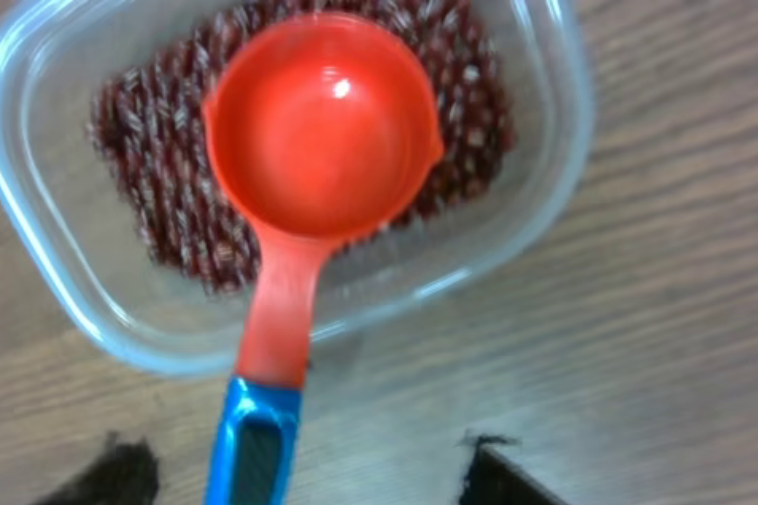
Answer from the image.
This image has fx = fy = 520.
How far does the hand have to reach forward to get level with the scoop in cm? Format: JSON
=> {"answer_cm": 9.9}
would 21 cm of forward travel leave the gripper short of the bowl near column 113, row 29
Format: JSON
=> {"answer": false}
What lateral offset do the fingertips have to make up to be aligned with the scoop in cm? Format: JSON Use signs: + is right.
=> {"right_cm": 0.3}
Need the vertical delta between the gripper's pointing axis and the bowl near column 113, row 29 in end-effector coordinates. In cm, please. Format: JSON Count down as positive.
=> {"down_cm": -7.9}
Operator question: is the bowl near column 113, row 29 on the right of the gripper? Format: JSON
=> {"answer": false}
